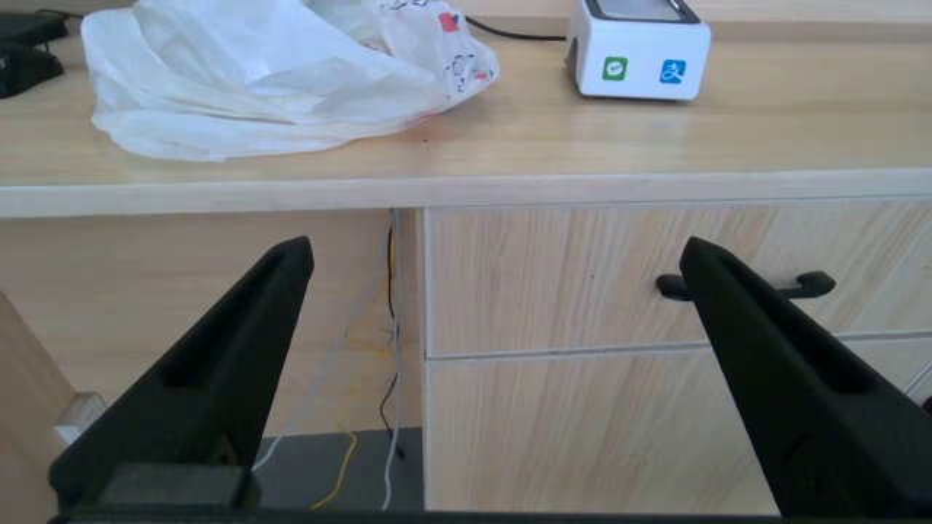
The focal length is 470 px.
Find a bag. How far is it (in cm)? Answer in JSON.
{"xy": [277, 73], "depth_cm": 29.6}
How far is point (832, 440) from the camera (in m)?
0.073
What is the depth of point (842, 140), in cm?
34.1
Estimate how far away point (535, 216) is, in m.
0.310
